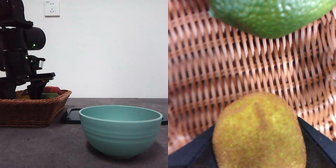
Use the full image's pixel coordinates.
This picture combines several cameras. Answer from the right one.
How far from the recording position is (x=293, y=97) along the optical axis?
0.133 m

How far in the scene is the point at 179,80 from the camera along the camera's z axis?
5.11 inches

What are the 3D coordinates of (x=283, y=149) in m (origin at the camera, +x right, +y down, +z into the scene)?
(0.016, 0.033, 0.080)

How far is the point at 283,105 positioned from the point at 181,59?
8.7 cm

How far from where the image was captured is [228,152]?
81 millimetres

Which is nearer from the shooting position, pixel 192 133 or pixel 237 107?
pixel 237 107

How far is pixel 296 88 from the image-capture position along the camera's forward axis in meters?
0.132

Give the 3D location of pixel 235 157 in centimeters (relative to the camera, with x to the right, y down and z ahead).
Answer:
(-0.8, 3.7, 8.0)

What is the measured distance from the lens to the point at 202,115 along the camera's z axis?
135 millimetres

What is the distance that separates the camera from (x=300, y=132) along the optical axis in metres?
0.091

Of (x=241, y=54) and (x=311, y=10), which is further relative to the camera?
(x=241, y=54)

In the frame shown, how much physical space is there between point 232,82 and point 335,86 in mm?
81

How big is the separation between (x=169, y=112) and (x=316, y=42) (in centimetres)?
13.0

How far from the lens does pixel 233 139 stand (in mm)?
82

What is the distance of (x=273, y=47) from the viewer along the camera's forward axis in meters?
0.127

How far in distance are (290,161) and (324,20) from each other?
0.323 ft

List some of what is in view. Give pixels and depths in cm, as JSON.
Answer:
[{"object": "yellowish fruit", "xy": [259, 134], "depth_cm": 8.1}]
